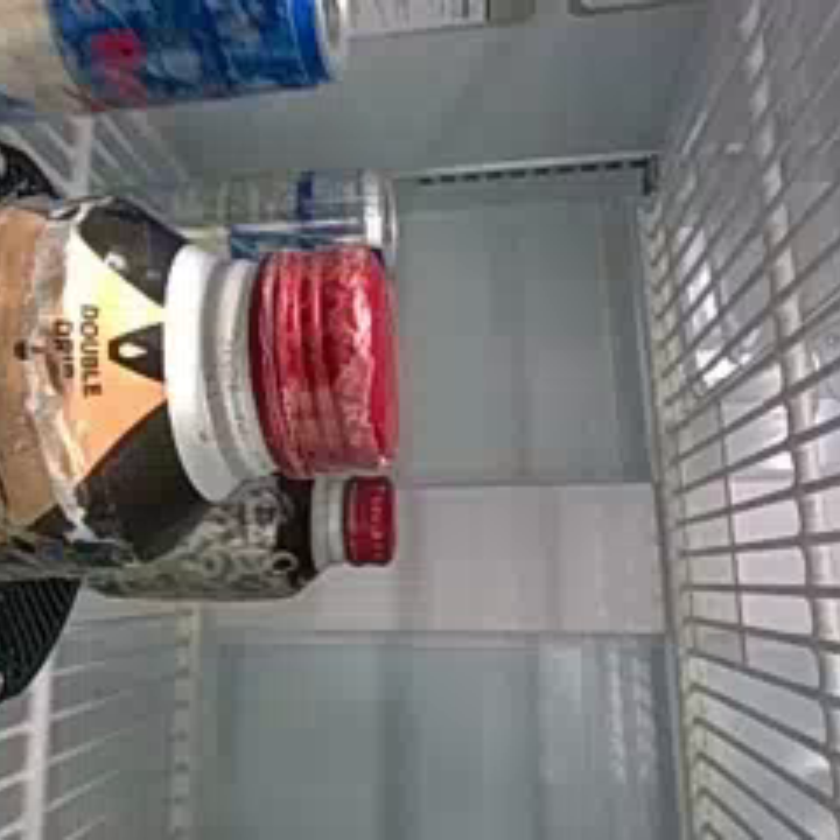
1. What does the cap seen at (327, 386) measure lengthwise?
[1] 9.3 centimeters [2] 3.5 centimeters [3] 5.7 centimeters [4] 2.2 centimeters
2
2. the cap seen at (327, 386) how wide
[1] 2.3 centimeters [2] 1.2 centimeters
1
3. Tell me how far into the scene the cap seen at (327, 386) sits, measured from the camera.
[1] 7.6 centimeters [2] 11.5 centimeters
2
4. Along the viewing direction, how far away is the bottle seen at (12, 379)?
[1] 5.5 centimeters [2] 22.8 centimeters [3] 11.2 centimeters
3
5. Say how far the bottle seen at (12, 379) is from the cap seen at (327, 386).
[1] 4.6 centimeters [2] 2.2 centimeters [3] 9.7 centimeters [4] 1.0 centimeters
1
